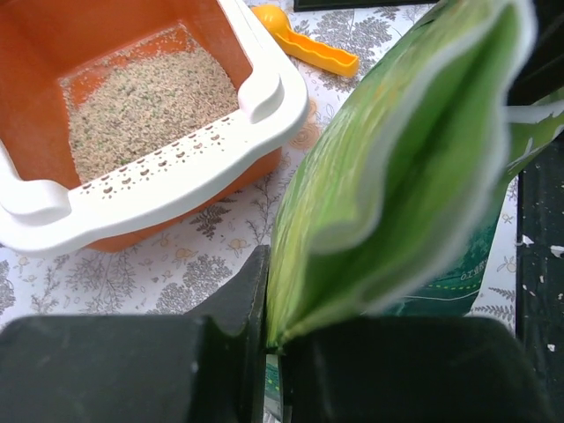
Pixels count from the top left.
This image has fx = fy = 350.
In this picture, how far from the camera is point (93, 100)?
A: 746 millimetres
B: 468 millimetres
B
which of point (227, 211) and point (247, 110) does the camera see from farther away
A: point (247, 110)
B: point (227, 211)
B
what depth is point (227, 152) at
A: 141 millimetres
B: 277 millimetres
B
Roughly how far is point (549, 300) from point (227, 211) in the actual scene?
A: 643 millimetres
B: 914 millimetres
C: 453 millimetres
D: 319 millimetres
D
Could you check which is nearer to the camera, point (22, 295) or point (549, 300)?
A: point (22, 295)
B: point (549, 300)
B
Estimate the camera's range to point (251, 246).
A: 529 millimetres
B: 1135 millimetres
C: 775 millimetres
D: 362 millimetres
D
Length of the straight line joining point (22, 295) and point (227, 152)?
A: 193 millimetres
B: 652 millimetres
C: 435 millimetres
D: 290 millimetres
D
